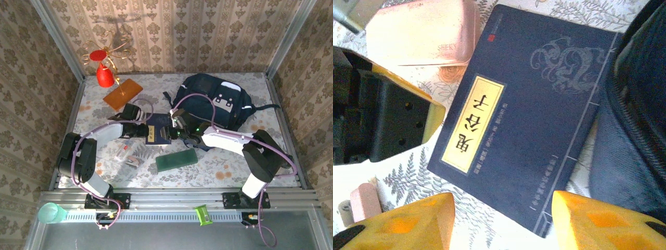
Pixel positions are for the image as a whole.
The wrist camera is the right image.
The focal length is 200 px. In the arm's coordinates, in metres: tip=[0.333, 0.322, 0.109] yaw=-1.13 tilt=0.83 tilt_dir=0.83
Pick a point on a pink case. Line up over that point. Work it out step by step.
Pink case: pixel (422, 31)
Where the gripper would land: (543, 196)
Error right in the picture ~ -0.112 m
Error up in the picture ~ 0.175 m
Picture right, in the arm's axes = (cos(yaw), sin(yaw)) = (cos(-1.13), sin(-1.13)) = (0.427, -0.904)
Picture up, in the arm's axes = (-sin(yaw), cos(yaw)) = (0.904, 0.427)
Move = error right * picture right + error up * picture up = -0.112 * (0.427, -0.904) + 0.175 * (0.904, 0.427) = (0.110, 0.176) m
Goal = tip + move = (0.333, 0.322) + (0.110, 0.176) = (0.443, 0.498) m
Length of the move = sqrt(0.110**2 + 0.176**2) = 0.208 m
Lined up before moving (within 0.02 m)? 0.208 >= 0.02, so no
